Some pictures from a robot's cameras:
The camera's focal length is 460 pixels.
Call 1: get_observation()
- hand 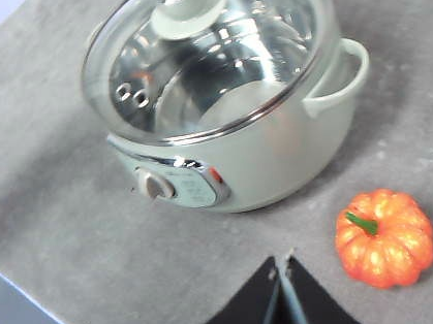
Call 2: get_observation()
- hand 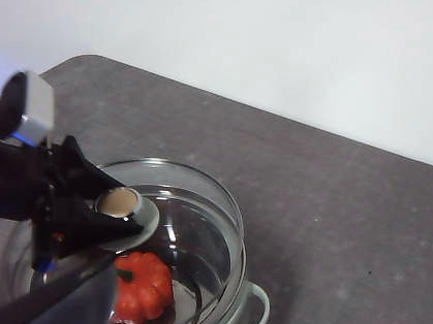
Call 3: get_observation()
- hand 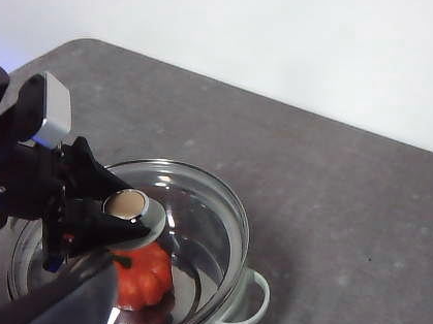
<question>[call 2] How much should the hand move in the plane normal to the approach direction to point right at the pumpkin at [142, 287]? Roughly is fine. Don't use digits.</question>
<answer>Left one hundred forty-five millimetres / down two hundred thirteen millimetres.</answer>
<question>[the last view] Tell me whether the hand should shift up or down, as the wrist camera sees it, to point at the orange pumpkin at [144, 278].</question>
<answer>Down.</answer>
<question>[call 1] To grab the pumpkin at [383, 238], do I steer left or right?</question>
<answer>Right.</answer>
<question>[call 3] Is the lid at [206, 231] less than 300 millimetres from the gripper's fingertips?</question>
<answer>No.</answer>
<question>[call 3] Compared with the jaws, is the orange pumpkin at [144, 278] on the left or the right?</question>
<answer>Left.</answer>
